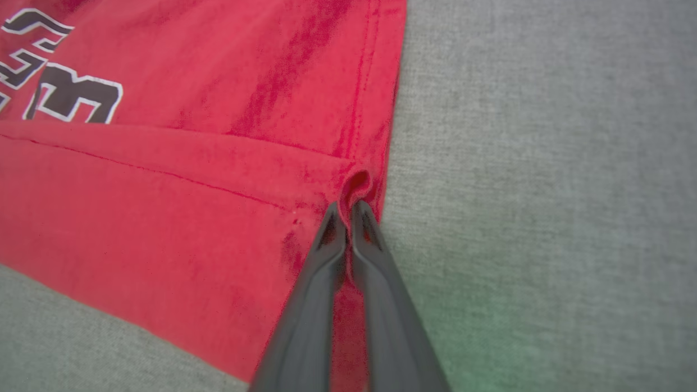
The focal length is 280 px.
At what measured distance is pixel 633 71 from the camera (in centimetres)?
10.6

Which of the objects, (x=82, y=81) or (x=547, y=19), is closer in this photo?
(x=547, y=19)

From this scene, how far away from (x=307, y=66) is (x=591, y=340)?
0.483 ft

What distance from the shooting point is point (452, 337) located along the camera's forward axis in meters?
0.09

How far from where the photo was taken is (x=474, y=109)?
0.11m

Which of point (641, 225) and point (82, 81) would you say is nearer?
point (641, 225)

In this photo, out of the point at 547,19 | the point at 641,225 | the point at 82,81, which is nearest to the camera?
the point at 641,225

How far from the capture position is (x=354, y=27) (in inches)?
4.91

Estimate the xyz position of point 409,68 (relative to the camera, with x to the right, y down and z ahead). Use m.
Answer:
(0.026, -0.055, 0.118)

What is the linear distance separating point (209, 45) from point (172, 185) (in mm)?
76

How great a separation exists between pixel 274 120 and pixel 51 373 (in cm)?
15.3

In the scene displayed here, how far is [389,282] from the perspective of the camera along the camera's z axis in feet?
0.23

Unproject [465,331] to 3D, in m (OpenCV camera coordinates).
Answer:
(0.039, 0.045, 0.091)

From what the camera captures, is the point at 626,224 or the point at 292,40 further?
the point at 292,40

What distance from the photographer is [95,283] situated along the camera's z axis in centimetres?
11.7

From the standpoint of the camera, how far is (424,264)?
0.320 ft

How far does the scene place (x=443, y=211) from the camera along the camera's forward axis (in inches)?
3.96

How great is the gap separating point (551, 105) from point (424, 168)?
5.6cm

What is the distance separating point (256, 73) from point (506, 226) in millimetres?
119

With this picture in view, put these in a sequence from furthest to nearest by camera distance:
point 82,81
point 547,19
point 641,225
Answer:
point 82,81 > point 547,19 > point 641,225

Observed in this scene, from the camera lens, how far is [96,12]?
162 millimetres

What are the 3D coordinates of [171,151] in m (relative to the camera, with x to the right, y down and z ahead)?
(-0.078, -0.020, 0.119)

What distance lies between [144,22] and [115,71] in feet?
0.11
